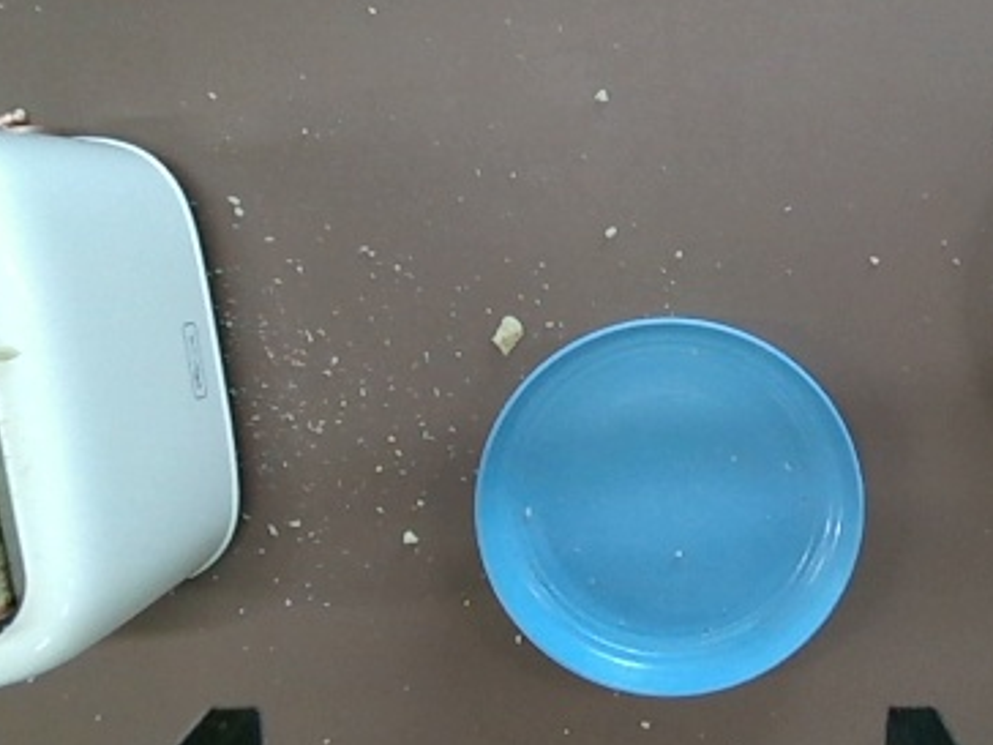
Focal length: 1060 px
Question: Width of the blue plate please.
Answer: 19.7 cm

